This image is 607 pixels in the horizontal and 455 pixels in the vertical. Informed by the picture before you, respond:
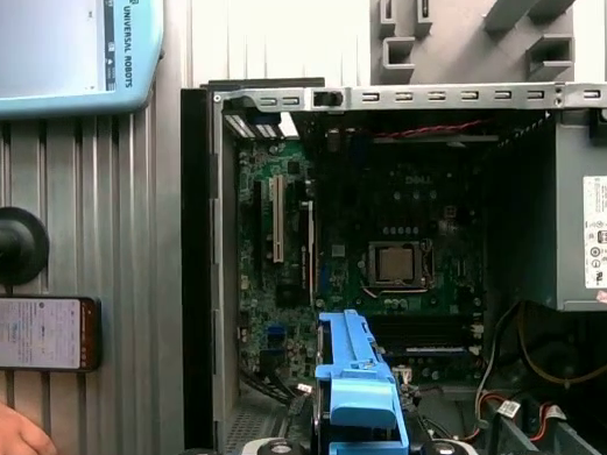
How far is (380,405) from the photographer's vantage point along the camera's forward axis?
0.122 metres

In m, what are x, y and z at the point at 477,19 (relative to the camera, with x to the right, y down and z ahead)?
(0.177, -0.213, 0.463)

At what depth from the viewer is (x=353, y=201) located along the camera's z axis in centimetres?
46.1

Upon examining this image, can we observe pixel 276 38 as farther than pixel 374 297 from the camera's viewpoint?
Yes

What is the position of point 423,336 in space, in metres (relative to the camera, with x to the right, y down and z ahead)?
(0.118, 0.108, 0.445)

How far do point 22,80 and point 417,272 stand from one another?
0.443m

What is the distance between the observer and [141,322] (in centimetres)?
49.2

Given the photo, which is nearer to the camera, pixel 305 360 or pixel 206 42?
pixel 305 360

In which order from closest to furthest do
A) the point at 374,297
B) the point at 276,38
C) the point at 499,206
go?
1. the point at 499,206
2. the point at 374,297
3. the point at 276,38

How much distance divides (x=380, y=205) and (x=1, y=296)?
40.7 cm

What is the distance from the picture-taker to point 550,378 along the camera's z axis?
0.400 m

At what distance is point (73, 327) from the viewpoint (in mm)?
484

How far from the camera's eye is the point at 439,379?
45.0cm

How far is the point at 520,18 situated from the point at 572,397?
0.367 m

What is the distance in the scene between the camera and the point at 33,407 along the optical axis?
50.0 centimetres

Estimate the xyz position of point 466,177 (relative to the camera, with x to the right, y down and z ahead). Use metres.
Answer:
(0.163, -0.050, 0.452)

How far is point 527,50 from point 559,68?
42 millimetres

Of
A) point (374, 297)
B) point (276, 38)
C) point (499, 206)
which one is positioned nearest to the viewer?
point (499, 206)

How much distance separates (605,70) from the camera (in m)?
0.458

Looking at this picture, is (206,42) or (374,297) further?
(206,42)

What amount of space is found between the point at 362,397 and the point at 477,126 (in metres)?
0.244

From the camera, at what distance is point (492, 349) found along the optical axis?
445 mm

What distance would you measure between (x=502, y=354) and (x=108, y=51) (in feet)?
1.634
